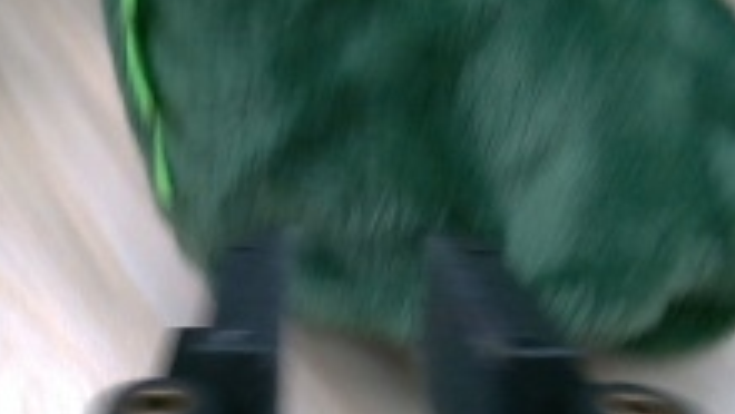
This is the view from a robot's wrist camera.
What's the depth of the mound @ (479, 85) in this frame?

The depth is 0.14 meters.

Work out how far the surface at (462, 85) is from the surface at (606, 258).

It comes to 0.04 meters.

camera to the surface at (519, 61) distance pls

0.14 meters or so.

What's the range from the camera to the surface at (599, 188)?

Depth: 0.13 meters.

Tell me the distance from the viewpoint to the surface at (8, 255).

Close to 0.19 meters.

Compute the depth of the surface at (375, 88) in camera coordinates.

Its depth is about 0.14 meters.

